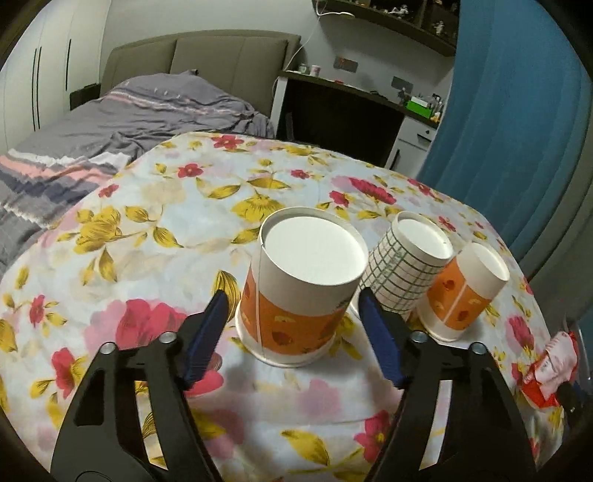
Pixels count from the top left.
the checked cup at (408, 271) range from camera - 5.3 inches
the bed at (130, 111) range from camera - 35.4 inches
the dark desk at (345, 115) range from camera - 49.3 inches
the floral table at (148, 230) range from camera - 7.3 inches
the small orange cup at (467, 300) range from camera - 5.4 inches
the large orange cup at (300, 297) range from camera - 3.6 inches
